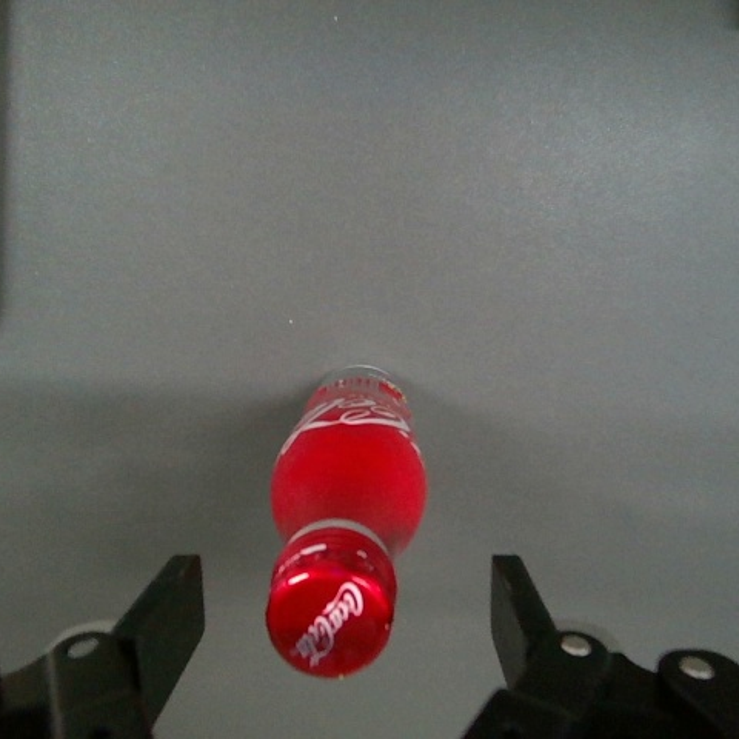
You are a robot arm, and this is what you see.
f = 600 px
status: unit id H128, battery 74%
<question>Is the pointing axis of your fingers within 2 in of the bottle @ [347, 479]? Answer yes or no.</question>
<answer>yes</answer>
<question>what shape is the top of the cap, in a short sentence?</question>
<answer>the top of the cap is round.</answer>
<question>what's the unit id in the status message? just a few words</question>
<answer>unit id is H128</answer>
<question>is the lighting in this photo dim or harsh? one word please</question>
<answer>dim</answer>
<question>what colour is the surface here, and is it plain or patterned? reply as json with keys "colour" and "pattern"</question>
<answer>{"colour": "grey", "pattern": "plain"}</answer>
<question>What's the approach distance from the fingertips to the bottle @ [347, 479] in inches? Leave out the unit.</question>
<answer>0.5</answer>
